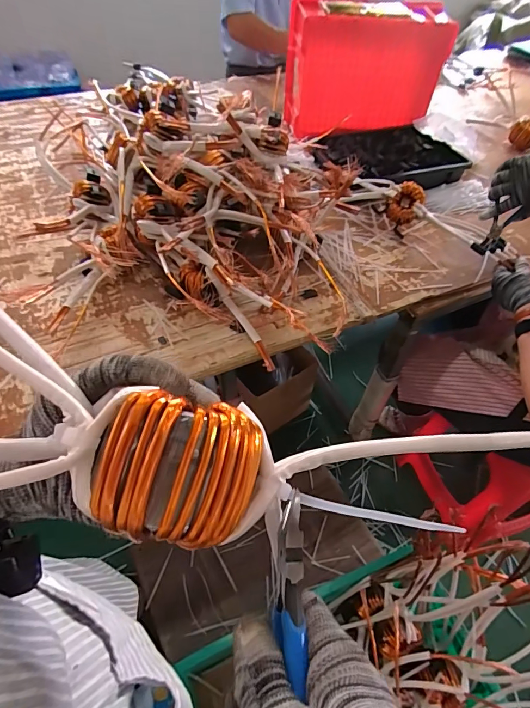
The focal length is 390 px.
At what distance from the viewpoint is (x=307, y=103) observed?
3.711ft

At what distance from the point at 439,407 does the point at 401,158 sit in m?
0.68

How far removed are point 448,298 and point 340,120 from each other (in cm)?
65.4

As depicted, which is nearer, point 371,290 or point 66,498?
point 66,498

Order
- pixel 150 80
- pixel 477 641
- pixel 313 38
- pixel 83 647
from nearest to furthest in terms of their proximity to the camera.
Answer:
1. pixel 83 647
2. pixel 477 641
3. pixel 313 38
4. pixel 150 80

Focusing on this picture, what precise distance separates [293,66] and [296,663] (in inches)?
52.48

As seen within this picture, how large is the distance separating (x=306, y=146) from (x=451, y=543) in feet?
3.21

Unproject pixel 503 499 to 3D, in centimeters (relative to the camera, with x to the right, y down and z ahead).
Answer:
(61.1, 37.2, 97.0)

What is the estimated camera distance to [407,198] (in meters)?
0.86

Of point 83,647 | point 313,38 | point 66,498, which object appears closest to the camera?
point 66,498

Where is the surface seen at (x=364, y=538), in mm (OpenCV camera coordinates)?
(267, 494, 1029)

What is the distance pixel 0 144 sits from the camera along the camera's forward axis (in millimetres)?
1134

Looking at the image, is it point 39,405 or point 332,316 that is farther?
point 332,316

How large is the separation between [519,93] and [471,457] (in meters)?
1.32

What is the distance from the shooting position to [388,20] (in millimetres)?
957

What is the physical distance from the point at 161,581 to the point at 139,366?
949 millimetres

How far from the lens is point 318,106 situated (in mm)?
1124

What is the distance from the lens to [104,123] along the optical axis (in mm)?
1173

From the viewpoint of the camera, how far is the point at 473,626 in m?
0.68

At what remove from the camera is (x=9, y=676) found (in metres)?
0.18

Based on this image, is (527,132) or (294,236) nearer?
(294,236)

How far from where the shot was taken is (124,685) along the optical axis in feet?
1.00

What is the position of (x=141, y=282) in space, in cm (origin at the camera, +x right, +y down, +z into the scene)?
(-24.0, -13.8, 78.4)
